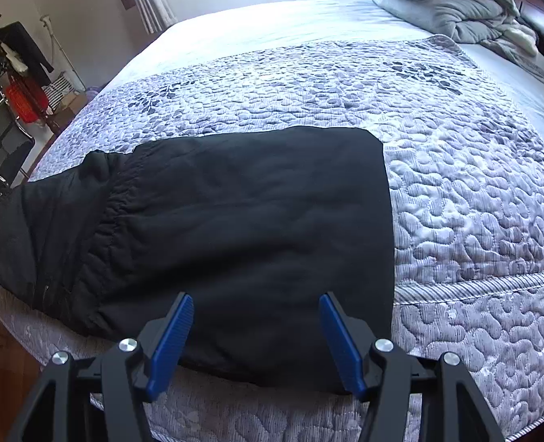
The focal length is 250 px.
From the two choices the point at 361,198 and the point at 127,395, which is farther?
the point at 361,198

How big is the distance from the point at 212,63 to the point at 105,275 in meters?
0.608

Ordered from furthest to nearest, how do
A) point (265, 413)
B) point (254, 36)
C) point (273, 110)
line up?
point (254, 36) > point (273, 110) > point (265, 413)

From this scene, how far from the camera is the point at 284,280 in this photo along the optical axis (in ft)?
0.493

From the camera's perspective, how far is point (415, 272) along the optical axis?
0.609 feet

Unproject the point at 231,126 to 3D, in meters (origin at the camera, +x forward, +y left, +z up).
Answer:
(0.335, 0.056, 0.137)

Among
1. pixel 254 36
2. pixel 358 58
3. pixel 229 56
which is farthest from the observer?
pixel 254 36

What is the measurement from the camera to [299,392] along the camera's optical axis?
0.150m

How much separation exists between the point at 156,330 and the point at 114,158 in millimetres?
289

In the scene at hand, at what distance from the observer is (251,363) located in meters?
0.134

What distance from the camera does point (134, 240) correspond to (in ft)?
0.598

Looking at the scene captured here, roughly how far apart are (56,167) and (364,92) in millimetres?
686

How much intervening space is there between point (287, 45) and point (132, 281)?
2.205ft

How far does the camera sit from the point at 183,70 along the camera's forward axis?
577 mm

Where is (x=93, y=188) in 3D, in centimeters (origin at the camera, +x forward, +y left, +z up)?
(26.3, 23.3, 4.7)

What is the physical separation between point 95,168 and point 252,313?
302 millimetres

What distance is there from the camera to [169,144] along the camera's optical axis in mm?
230

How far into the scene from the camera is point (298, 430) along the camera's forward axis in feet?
0.439

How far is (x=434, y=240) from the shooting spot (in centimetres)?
19.0

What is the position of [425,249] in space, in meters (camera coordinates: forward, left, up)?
(0.189, -0.137, -0.023)

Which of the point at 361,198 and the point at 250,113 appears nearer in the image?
the point at 361,198

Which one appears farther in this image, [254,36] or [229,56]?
[254,36]

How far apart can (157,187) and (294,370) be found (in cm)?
18.4
